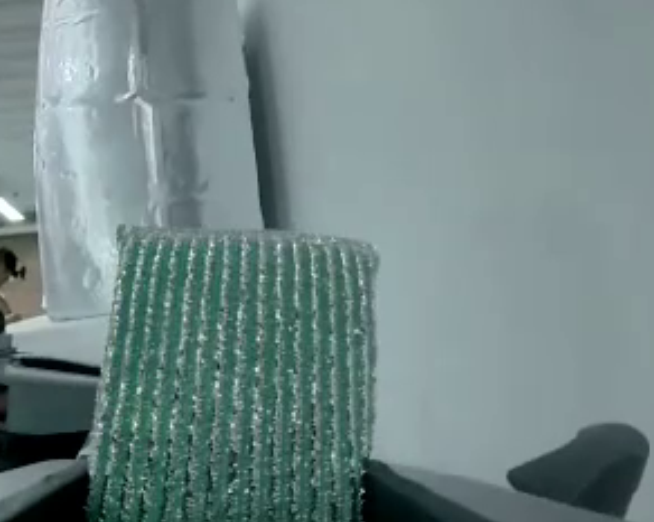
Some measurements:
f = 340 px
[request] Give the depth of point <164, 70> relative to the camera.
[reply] 490mm
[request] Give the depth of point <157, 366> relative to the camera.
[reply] 89mm
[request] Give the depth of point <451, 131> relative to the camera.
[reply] 359mm
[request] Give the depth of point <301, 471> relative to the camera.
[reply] 94mm
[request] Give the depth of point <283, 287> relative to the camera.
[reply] 110mm
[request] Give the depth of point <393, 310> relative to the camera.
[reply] 432mm
